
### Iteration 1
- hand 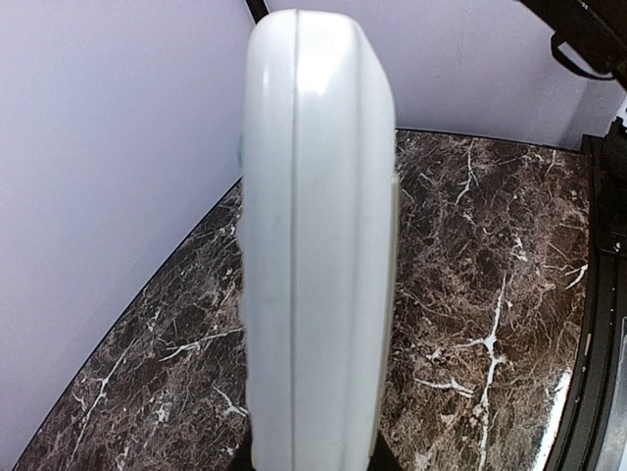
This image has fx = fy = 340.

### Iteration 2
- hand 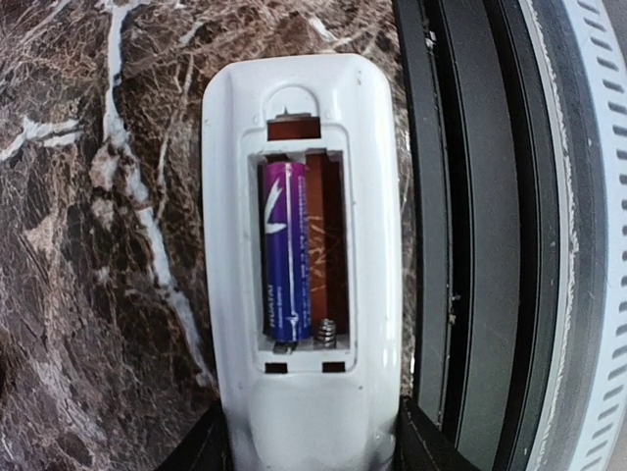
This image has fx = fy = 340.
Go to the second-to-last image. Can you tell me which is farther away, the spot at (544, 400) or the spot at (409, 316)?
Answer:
spot at (409, 316)
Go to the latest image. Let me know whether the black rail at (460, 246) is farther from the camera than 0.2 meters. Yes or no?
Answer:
No
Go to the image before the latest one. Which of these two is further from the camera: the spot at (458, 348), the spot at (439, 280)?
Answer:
spot at (439, 280)
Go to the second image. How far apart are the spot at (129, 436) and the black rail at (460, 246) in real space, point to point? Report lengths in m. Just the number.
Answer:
0.131
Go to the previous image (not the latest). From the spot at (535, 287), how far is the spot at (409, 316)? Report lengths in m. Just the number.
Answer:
0.173
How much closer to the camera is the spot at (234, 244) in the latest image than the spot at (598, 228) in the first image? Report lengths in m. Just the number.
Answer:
0.288
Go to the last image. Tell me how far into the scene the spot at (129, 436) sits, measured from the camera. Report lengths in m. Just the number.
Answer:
0.095
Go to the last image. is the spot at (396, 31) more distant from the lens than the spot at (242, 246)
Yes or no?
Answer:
Yes
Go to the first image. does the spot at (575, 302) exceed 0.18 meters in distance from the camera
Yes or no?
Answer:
Yes
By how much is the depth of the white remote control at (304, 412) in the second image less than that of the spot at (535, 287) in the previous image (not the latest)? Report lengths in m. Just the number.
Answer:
0.285
